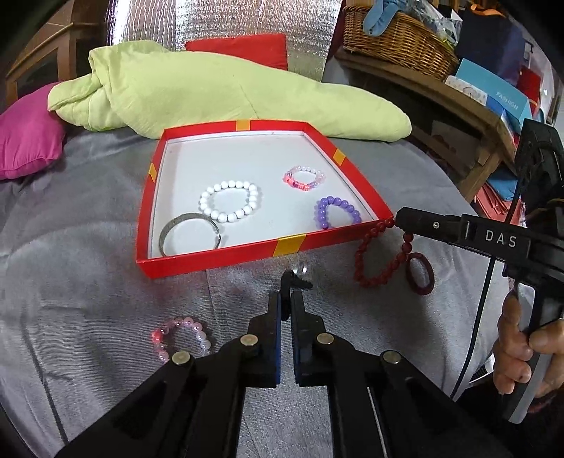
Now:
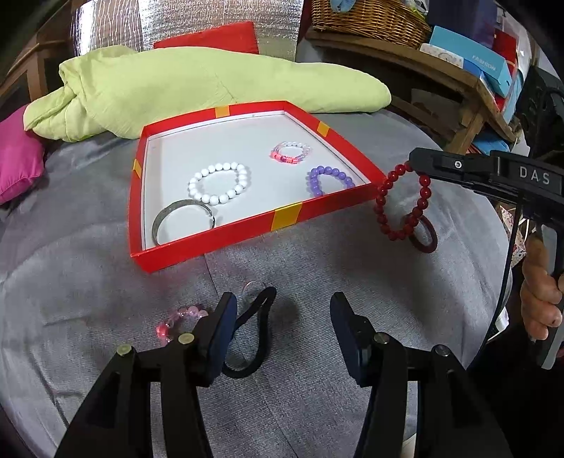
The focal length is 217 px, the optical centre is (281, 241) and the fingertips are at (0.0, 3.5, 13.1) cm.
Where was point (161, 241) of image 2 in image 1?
[167, 250]
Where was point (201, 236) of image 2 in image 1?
[205, 254]
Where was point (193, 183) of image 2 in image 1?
[204, 197]
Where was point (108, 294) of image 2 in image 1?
[109, 292]
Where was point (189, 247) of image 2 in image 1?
[192, 262]
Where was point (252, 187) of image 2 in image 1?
[261, 210]
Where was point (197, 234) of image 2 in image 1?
[201, 252]
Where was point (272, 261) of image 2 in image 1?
[270, 286]
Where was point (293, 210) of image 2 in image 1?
[296, 240]
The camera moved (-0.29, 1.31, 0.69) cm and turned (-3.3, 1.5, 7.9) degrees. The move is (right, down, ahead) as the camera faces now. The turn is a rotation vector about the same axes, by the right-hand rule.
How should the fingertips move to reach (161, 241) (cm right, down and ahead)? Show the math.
Same point in image 1: (167, 250)
Lens distortion: too large to triangulate
Estimated depth ≈ 17.9 cm
Right of the camera ≈ -11.2 cm
Down from the camera ≈ -0.1 cm
Offset = (right, down, depth) - fingertips = (-11.2, -0.1, 17.9) - (0.0, 3.5, 13.1) = (-11.2, -3.6, 4.8) cm
Between the fingers? no
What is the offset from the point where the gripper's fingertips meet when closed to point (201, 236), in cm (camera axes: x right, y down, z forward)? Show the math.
Same point in image 1: (205, 254)
Lens distortion: too large to triangulate
Estimated depth ≈ 15.8 cm
Right of the camera ≈ -6.1 cm
Down from the camera ≈ -0.4 cm
Offset = (right, down, depth) - fingertips = (-6.1, -0.4, 15.8) - (0.0, 3.5, 13.1) = (-6.1, -3.9, 2.7) cm
Between the fingers? no
